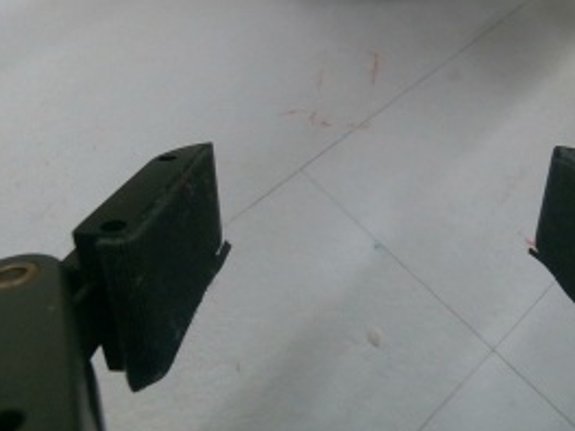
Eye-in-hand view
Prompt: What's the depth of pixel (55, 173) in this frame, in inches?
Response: 8 in

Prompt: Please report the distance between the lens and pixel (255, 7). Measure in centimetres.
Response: 23 cm

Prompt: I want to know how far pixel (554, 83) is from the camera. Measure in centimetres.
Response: 19 cm

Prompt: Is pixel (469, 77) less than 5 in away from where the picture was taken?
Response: Nope

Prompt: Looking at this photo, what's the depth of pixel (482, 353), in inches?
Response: 5 in

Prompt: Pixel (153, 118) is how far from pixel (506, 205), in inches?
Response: 6 in

